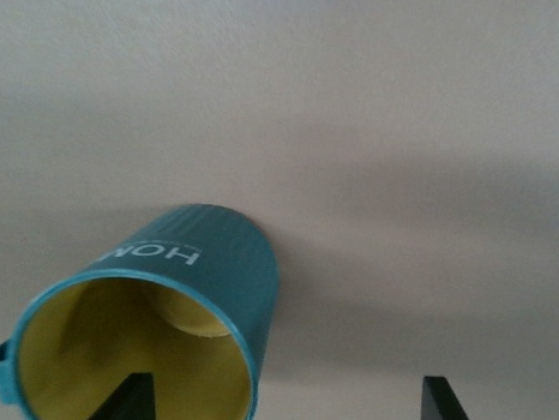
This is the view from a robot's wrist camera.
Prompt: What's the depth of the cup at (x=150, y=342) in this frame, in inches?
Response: ~9.0 in

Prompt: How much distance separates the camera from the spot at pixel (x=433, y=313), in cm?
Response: ~23.5 cm

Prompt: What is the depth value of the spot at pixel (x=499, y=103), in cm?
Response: ~20.5 cm

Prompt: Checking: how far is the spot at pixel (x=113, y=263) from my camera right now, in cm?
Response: ~14.9 cm

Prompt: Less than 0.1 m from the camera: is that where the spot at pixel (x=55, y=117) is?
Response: no

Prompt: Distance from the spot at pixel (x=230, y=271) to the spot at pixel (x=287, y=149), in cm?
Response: ~7.5 cm

